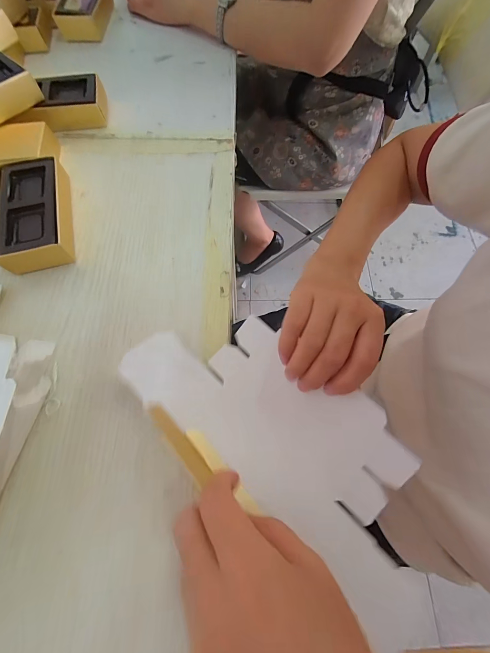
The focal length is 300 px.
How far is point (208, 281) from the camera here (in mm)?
291

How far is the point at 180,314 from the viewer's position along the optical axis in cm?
27.5

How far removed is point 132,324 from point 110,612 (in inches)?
7.57

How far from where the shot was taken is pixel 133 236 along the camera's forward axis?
310 mm

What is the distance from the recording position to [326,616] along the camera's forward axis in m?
0.142

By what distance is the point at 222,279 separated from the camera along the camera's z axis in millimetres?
288

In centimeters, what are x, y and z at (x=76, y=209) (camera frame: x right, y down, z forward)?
(-17.8, -12.7, 31.5)

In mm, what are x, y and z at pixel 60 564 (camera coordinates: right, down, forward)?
(-124, 159, 230)

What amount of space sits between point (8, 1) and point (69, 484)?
0.577 m

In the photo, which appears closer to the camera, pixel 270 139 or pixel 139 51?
pixel 139 51

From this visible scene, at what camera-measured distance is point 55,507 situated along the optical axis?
23.8cm

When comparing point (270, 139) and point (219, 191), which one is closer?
point (219, 191)

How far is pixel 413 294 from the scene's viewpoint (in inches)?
42.19

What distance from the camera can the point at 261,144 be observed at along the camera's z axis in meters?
0.609

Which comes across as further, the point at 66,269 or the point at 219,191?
the point at 219,191

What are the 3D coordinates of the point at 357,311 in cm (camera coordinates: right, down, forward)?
(7.9, -1.2, 20.5)

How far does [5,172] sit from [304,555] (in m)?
0.398

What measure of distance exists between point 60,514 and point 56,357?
0.114 metres

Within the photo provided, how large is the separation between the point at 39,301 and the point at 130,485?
0.593 feet

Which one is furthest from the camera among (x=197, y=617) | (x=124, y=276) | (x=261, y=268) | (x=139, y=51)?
(x=261, y=268)

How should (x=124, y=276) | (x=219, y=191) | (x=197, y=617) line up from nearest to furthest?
(x=197, y=617) < (x=124, y=276) < (x=219, y=191)

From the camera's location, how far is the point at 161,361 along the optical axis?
0.250m

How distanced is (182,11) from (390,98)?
438 mm
